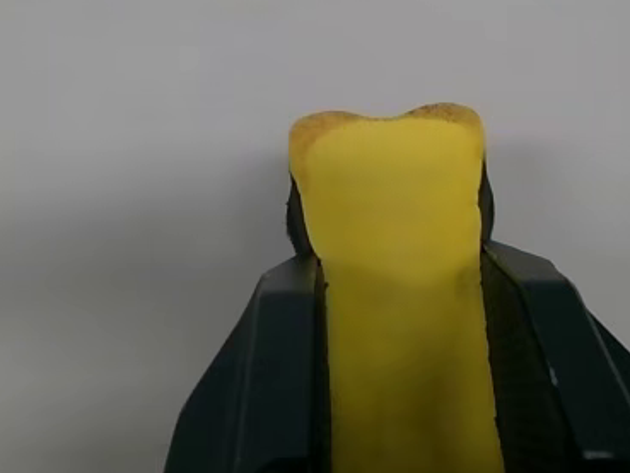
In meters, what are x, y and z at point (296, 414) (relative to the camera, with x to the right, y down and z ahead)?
(-0.002, 0.017, 0.064)

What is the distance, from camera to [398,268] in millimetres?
93

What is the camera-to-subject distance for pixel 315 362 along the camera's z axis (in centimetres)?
6.9

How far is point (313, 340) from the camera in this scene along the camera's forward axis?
0.071 m

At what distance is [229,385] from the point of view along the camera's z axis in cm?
6.8

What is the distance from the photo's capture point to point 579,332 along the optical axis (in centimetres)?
7.1

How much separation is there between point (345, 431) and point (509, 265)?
30 mm

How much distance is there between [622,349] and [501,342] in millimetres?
17

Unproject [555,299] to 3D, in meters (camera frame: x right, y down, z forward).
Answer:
(0.028, 0.007, 0.077)

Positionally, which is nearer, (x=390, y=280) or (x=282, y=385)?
(x=282, y=385)

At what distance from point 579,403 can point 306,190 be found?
0.161 ft

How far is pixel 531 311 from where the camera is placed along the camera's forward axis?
0.075m

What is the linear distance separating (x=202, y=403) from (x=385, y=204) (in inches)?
1.60

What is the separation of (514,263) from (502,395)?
17 mm

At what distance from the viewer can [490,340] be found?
0.090 meters

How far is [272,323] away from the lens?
0.076 meters

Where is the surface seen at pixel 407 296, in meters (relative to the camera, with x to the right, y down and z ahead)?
(0.013, 0.008, 0.092)

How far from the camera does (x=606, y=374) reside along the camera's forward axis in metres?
0.066
